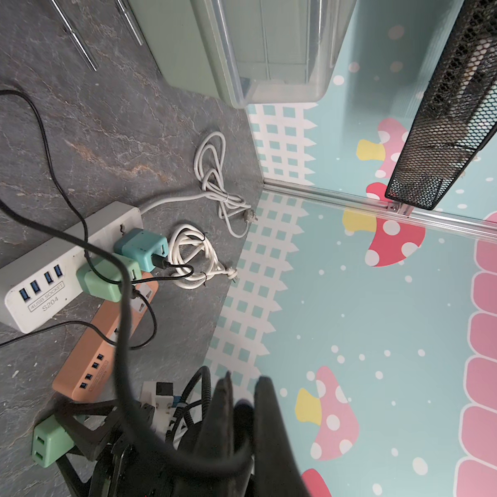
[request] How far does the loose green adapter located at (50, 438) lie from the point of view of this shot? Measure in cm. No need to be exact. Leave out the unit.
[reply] 30
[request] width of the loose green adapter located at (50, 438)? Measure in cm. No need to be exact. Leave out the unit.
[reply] 4
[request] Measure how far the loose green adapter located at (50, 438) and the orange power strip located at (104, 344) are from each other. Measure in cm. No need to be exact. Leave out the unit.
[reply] 10
